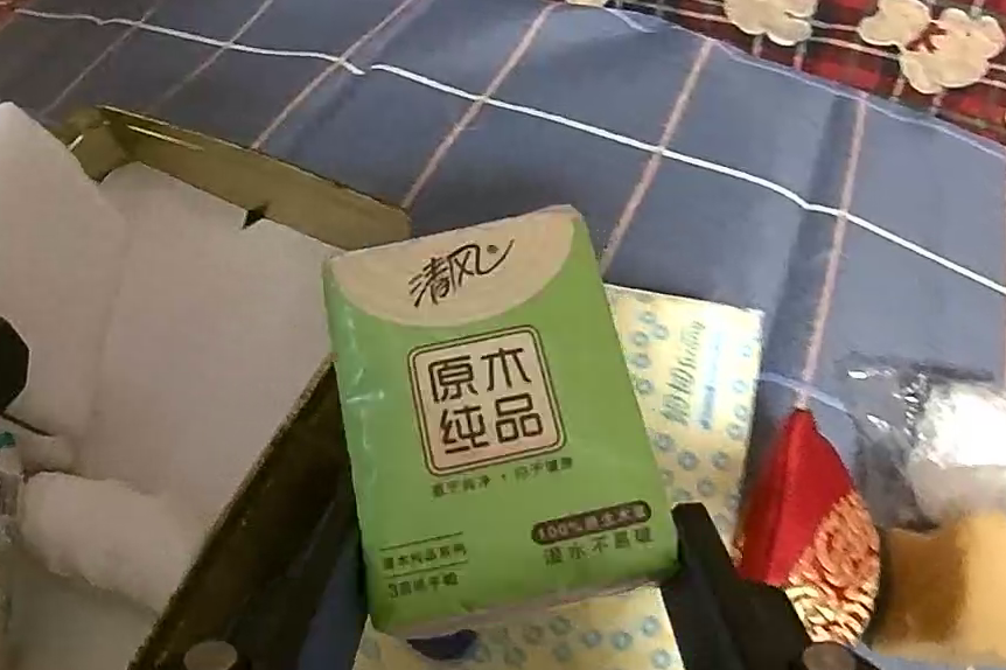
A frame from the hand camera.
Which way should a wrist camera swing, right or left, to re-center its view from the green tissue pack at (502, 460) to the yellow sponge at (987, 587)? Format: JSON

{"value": "right"}

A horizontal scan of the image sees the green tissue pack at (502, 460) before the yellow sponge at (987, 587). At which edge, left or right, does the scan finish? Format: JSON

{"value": "right"}

